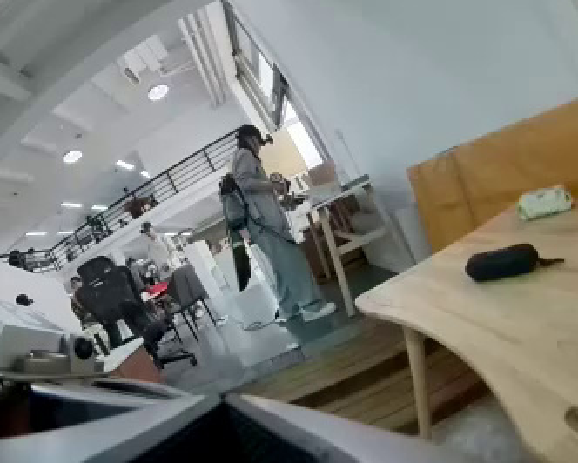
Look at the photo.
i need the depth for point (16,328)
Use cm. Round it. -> Roughly 10 cm.
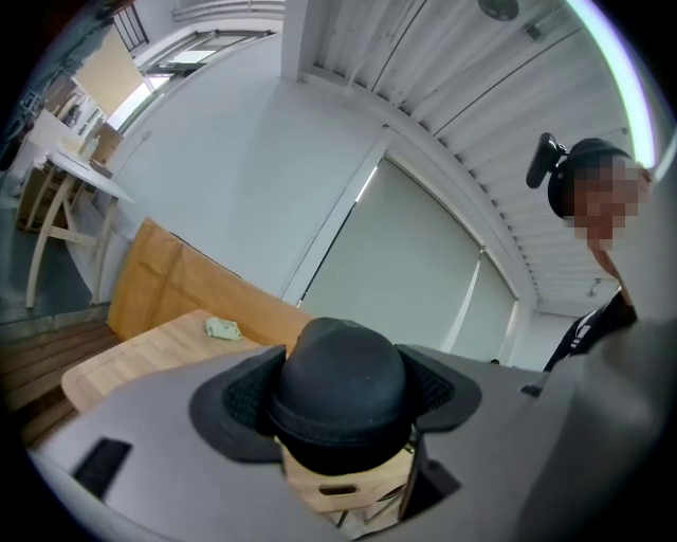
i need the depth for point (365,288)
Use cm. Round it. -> Roughly 116 cm.
